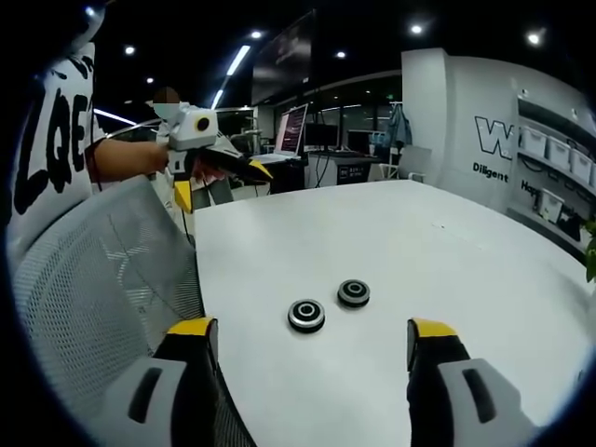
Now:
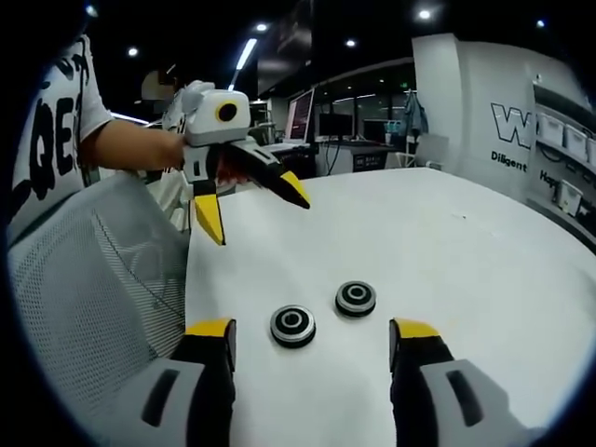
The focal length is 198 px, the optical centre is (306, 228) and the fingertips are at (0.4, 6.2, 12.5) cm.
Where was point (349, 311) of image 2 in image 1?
[349, 302]
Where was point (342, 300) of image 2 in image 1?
[343, 293]
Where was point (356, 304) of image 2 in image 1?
[354, 296]
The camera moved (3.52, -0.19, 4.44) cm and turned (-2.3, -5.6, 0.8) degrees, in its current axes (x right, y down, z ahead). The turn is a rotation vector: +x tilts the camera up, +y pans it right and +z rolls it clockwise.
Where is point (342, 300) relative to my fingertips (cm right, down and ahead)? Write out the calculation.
In image 1: (343, 293)
Lens distortion: small
Corrected for the turn = (343, 293) rotated by (2.3, 5.6, -0.8) degrees = (364, 285)
Disparity in x = 364 - 342 = 22 px
Pixels from centre = 364 - 306 = 58 px
Depth = (focal length * move right - pixels from centre * move ahead) / disparity = (198 * 3.52 - 58 * 4.44) / 22 = (696.96 - 257.52) / 22 = 439.44 / 22 = 20.0 cm
Right of the camera ~ 3.9 cm
Down from the camera ~ 7.7 cm
From the fingertips = (right, down, depth) - fingertips = (3.9, 7.7, 20.0) - (0.4, 6.2, 12.5) = (3.5, 1.5, 7.5) cm
Between the fingers? no
